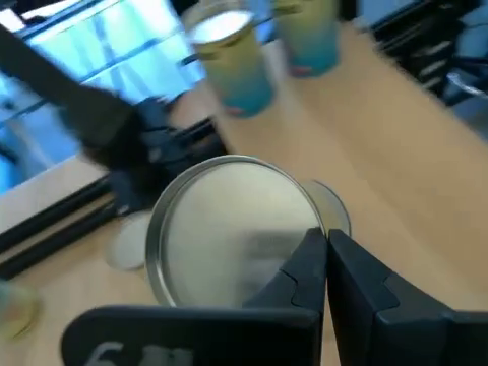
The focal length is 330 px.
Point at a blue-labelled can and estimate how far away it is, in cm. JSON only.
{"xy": [305, 16], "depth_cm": 30.8}
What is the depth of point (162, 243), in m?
0.127
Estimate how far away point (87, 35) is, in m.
2.249
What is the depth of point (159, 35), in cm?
209.0
